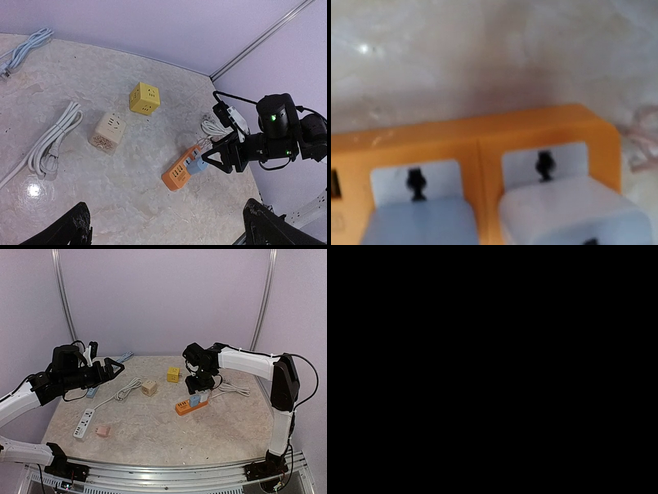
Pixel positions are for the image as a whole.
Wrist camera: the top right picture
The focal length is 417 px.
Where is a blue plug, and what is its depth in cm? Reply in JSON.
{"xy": [418, 234], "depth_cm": 13.0}
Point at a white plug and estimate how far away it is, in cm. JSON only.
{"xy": [573, 226], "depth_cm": 11.9}
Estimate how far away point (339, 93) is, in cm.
17.9
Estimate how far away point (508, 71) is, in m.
0.181
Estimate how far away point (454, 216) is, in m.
0.140
